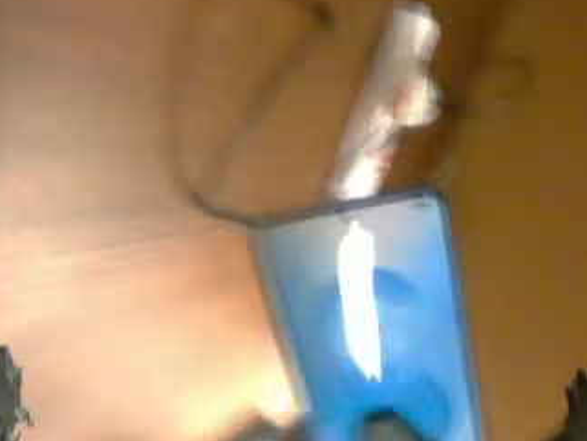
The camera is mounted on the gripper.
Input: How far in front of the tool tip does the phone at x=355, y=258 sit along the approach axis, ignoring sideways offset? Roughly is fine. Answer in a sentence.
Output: Looking down the gripper's axis, the fingertips are behind the phone at x=355, y=258 by 0.13 m.
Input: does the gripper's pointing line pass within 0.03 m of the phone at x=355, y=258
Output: no
